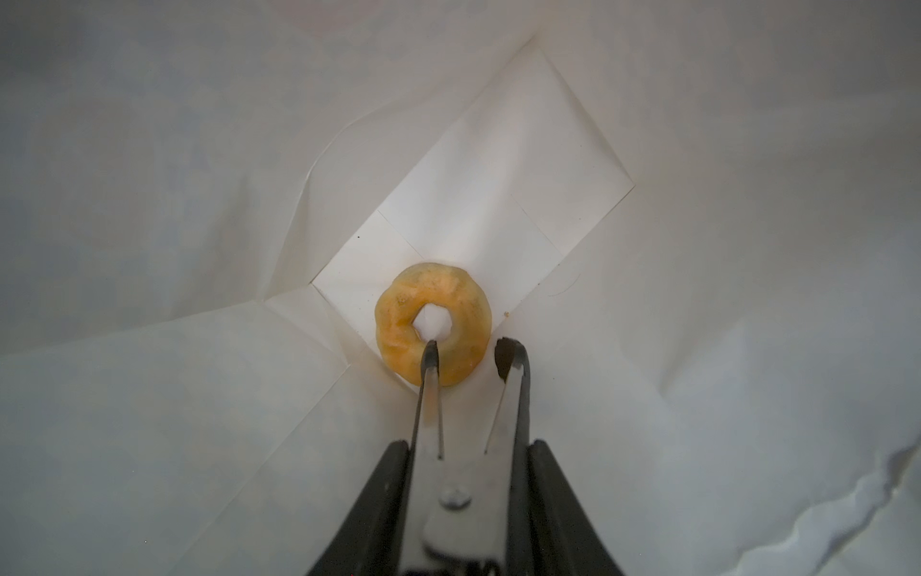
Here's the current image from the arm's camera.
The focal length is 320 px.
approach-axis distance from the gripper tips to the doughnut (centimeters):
13.1
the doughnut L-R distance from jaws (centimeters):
left: 2.2
